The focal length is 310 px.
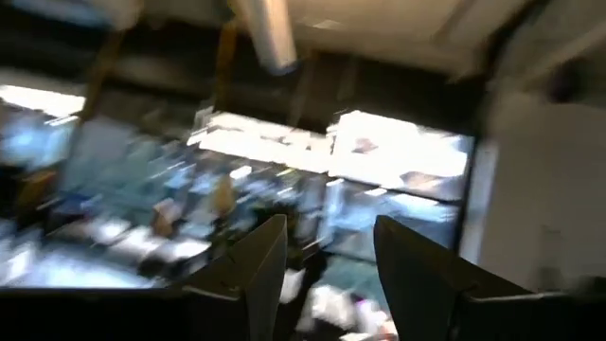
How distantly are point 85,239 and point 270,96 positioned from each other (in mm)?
2225

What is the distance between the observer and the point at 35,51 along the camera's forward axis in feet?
10.724

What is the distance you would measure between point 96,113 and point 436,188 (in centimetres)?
390.0

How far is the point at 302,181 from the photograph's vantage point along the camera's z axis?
351.6 centimetres

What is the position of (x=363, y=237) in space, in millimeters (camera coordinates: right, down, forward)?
(652, 727, 3499)

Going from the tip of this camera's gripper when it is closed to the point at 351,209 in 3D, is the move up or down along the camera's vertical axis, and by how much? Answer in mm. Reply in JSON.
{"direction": "down", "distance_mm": 396}

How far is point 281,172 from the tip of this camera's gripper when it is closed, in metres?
3.415

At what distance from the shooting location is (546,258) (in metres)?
3.027

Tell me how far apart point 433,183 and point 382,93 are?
3.840 feet

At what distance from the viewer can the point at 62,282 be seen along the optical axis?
2.910 metres

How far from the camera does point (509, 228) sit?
3094 mm

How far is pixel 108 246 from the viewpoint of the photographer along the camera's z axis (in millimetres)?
1945

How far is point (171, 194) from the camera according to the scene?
3.474m

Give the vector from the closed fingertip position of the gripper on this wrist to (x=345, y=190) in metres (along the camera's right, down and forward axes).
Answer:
(0.438, 0.180, 3.410)

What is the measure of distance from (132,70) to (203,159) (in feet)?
4.123

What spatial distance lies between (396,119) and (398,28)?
0.955 m

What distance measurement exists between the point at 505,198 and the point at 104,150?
431.5 centimetres

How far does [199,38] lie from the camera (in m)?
3.414

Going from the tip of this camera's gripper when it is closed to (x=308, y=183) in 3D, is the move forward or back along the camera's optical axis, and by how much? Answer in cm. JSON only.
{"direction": "forward", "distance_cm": 340.7}

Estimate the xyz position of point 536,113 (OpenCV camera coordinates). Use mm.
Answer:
(2323, -608, 3062)

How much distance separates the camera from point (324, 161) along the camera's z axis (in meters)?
3.509

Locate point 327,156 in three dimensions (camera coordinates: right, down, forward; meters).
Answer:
(0.242, -0.191, 3.515)
